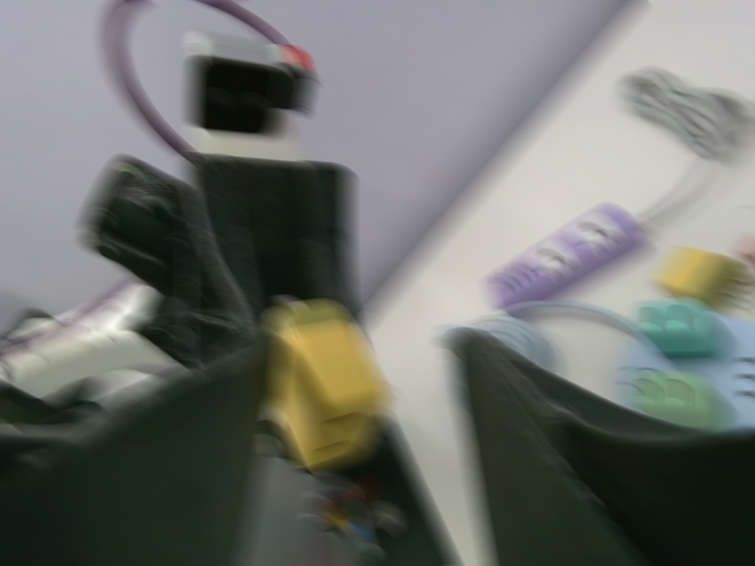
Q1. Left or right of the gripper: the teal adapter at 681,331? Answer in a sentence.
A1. Compared with the jaws, the teal adapter at 681,331 is off to the right.

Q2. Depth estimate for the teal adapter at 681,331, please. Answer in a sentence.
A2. The distance from the camera to the teal adapter at 681,331 is 12.1 inches.

